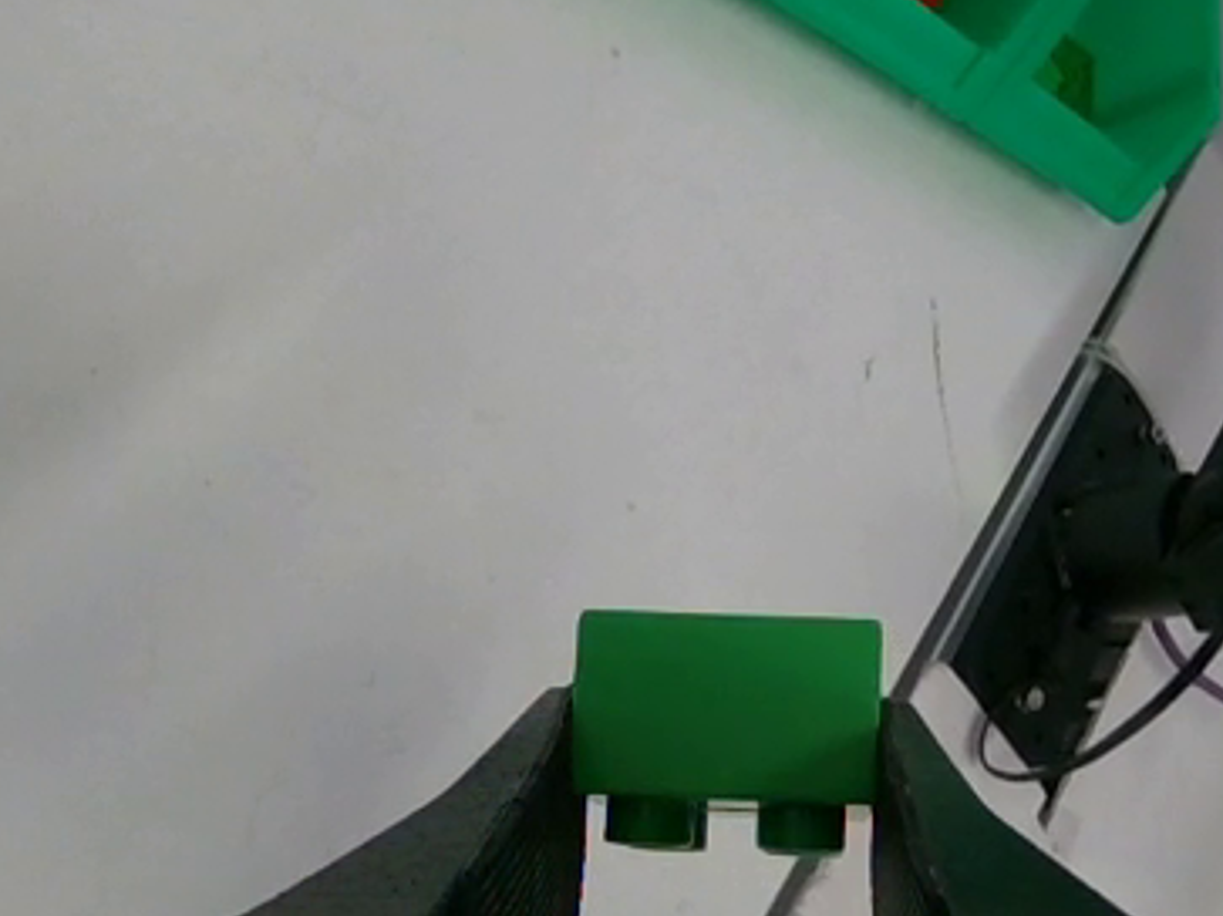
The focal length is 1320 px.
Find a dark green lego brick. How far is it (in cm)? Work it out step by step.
Pixel: (695, 705)
Edges: (573, 703), (876, 715)
Apparent span = sqrt((876 - 573)**2 + (715 - 703)**2) = 303 px
Real span ~ 3.0 cm
Distance = focal length * real span / apparent span = 1320 * 3.0 / 303 = 13.1 cm
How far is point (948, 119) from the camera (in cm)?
59.3
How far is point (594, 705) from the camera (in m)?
0.13
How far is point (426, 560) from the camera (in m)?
0.39
